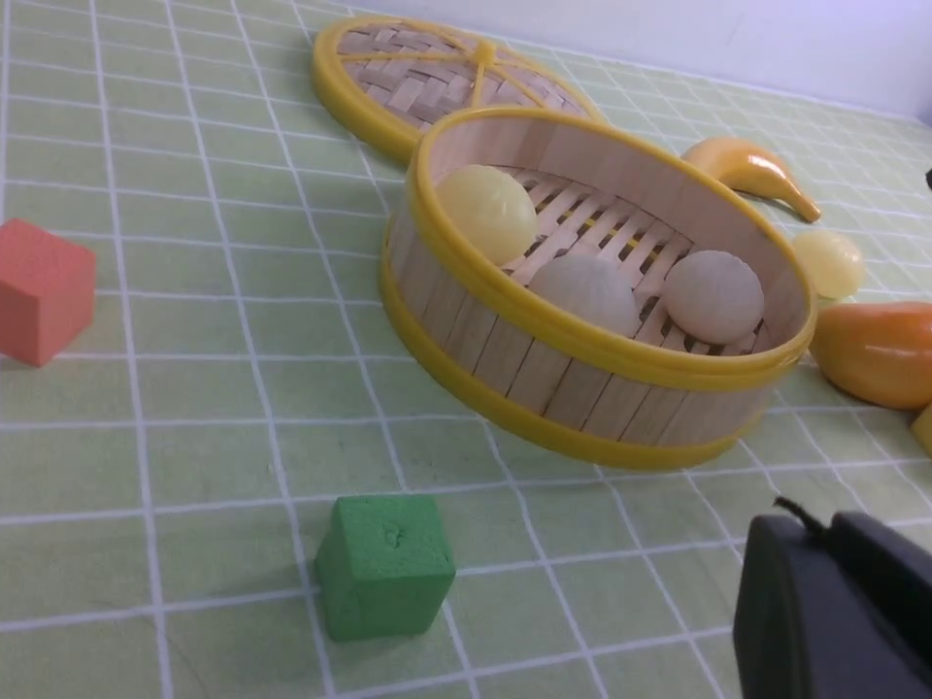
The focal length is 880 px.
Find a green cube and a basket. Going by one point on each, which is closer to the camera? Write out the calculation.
Green cube: at (384, 566), depth ≈ 27.4 cm
Basket: at (644, 401), depth ≈ 37.4 cm
Compare the depths: 27.4 < 37.4
Answer: green cube
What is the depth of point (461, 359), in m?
0.389
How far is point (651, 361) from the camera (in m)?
0.360
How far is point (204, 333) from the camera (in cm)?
37.3
